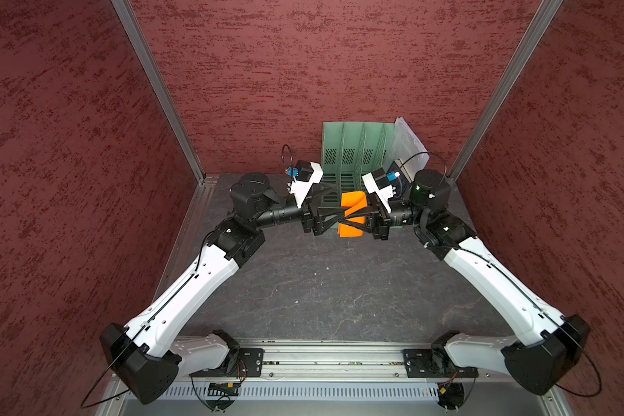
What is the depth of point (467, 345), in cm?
58.6
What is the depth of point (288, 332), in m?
0.809
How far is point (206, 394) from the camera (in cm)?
71.2
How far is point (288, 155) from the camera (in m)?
1.188
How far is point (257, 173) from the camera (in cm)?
49.3
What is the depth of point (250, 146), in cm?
114.8
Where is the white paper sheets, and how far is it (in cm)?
(408, 149), 98.5 cm
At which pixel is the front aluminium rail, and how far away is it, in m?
(287, 361), 0.770 m
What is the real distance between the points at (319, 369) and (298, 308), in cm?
18.2
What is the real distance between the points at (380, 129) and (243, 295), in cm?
81.0
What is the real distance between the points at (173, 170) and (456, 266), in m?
1.025
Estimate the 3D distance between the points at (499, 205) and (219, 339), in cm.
101.9
